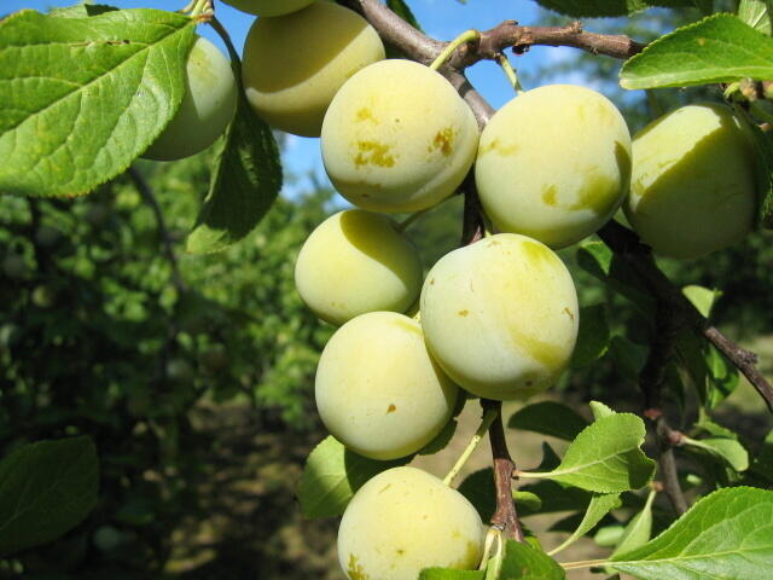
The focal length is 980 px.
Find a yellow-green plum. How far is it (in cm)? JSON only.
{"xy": [500, 315], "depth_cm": 21.9}
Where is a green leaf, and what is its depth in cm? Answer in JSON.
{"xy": [238, 184], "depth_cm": 30.0}
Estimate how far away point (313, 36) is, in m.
0.246
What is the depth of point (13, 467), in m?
0.280
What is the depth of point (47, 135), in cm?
21.4
